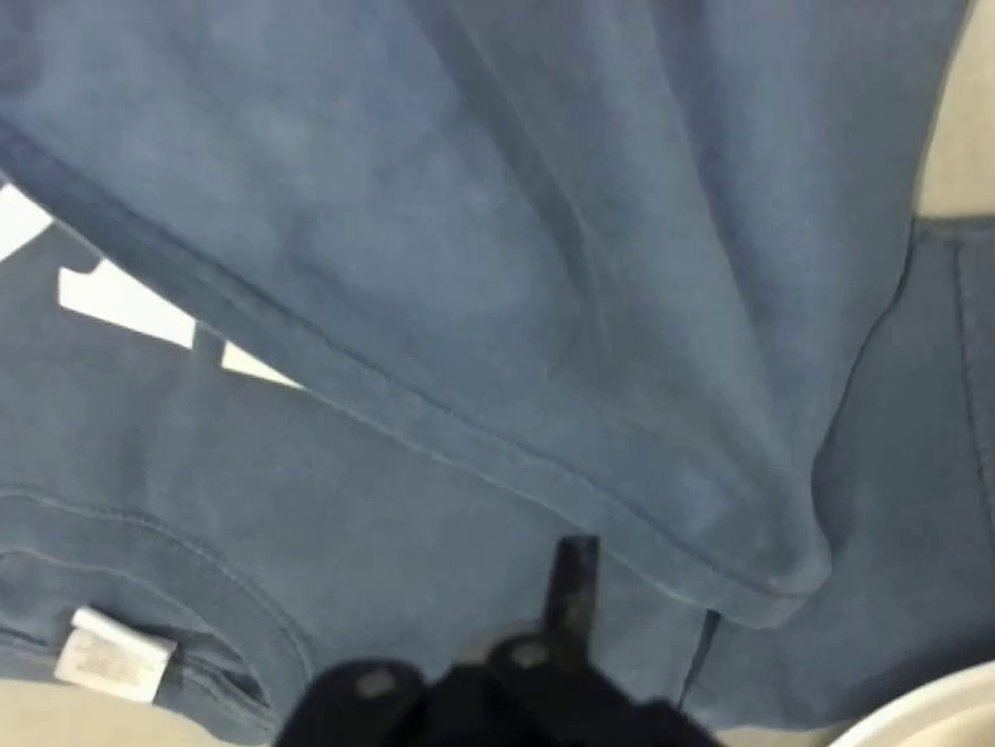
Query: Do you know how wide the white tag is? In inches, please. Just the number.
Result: 1.4
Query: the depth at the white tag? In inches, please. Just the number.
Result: 13.2
